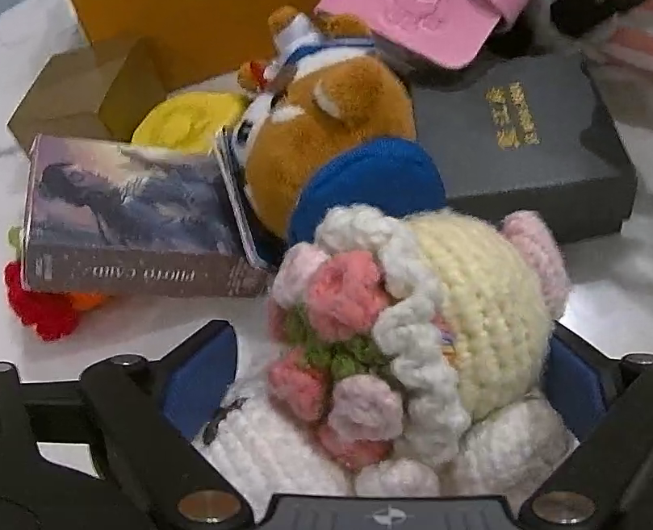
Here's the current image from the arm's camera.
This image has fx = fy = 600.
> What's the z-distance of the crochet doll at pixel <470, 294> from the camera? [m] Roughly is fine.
0.13 m
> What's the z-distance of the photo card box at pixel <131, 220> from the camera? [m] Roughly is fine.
0.19 m
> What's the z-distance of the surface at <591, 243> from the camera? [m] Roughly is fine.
0.21 m
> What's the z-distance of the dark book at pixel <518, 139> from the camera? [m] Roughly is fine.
0.19 m
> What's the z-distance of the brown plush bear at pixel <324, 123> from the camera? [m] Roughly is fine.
0.16 m
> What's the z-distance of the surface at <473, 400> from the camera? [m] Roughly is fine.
0.12 m
